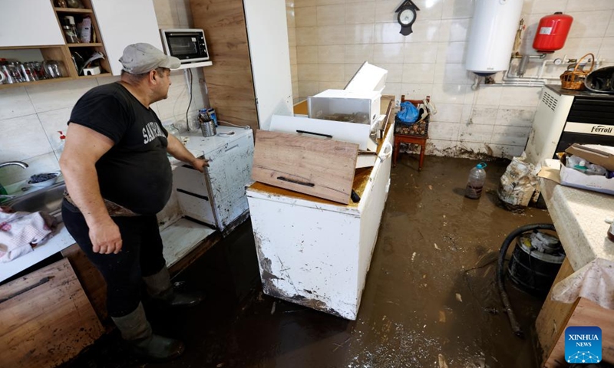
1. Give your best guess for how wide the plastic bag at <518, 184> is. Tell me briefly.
About 0.29 m, judging by the image.
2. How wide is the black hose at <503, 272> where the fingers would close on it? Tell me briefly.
About 0.05 m across.
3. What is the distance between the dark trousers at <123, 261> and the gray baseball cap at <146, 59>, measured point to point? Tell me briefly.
Around 0.89 m, point to point.
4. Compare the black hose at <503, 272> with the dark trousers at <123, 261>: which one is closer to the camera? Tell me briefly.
Going with the dark trousers.
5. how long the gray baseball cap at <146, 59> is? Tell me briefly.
About 0.25 m.
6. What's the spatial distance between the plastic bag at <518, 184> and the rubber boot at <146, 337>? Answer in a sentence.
I get 2.78 m.
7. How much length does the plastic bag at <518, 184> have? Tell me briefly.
Maybe 0.46 m.
